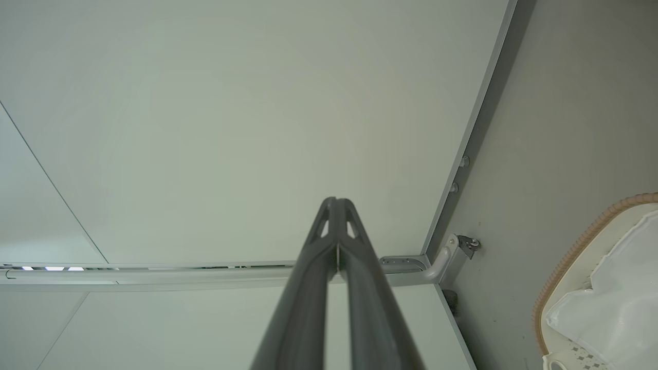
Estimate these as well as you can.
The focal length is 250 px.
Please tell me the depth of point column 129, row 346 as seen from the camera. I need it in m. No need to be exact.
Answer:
0.60
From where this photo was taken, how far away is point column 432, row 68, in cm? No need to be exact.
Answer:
55
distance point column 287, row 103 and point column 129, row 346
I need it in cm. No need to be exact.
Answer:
72
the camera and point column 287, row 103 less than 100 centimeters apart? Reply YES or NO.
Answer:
YES
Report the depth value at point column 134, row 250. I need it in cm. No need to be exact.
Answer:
78
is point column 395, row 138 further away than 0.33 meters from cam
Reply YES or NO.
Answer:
YES
